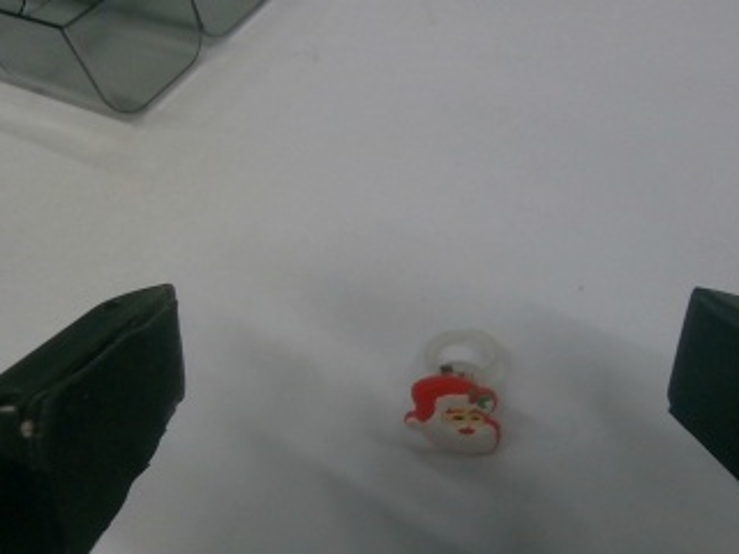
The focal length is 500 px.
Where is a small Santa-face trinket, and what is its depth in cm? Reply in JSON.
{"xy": [451, 416], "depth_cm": 11.8}
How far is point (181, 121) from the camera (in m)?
0.211
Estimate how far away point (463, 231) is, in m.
0.169
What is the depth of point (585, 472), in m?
0.125
